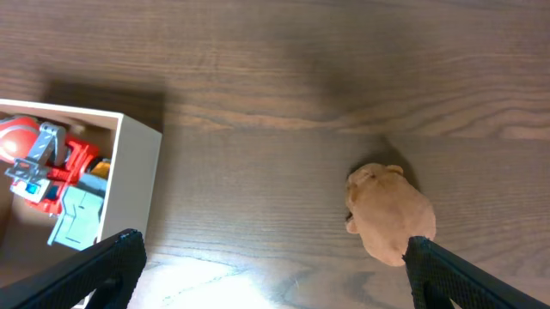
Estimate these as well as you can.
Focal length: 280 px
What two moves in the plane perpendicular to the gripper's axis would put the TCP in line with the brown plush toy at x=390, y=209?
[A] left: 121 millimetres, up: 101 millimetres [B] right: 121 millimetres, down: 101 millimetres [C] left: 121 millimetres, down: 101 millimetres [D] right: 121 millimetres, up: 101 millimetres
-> B
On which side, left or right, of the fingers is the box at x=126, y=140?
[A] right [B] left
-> B
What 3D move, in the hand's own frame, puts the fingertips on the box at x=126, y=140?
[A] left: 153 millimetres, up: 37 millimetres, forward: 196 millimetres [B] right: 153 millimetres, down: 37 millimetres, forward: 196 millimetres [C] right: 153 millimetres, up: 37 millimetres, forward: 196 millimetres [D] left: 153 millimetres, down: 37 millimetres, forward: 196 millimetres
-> D
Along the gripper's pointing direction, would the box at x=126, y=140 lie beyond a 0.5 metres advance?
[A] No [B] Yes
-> A
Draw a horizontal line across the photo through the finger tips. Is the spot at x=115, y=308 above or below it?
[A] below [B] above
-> A
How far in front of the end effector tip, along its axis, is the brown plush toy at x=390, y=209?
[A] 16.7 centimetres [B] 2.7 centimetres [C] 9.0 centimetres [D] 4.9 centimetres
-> A
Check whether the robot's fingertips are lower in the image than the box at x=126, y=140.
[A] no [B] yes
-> B
